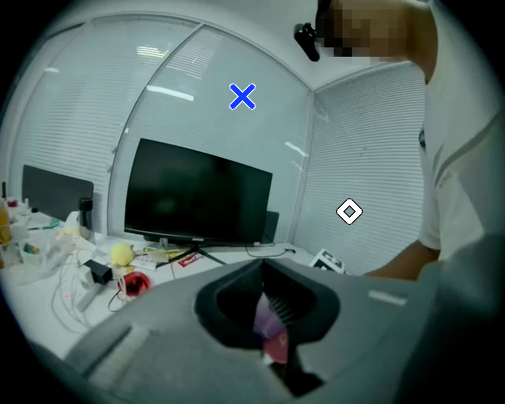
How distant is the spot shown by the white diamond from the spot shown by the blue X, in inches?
43.1
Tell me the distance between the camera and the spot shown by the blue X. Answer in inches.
26.4
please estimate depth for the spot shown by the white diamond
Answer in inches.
27.6
